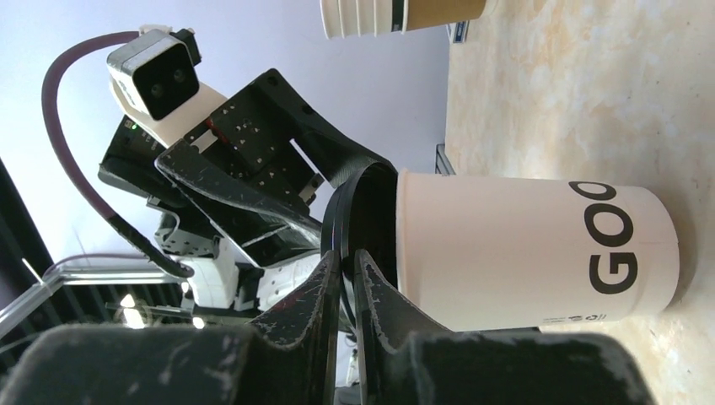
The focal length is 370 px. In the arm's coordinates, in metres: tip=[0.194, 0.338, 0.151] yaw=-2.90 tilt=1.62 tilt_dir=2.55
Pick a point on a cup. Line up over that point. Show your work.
Cup: pixel (527, 252)
Where the gripper would land: (559, 258)
Error right in the image ≈ -0.001 m
Error up in the image ≈ -0.003 m
Image right, in the arm's axes = (cos(yaw), sin(yaw)) = (cos(-2.90), sin(-2.90)) = (-0.971, -0.239)
Image up, in the arm's axes = (-sin(yaw), cos(yaw)) = (0.239, -0.971)
Move = error right × image right + error up × image up = -0.001 × (-0.971, -0.239) + (-0.003) × (0.239, -0.971) = (0.000, 0.003) m
Goal = tip + move = (0.194, 0.338) + (0.000, 0.003) = (0.194, 0.341) m
Distance to move = √(0.000² + 0.003²) = 0.003 m
Already lined up (within 0.02 m)? 0.003 < 0.02, so yes
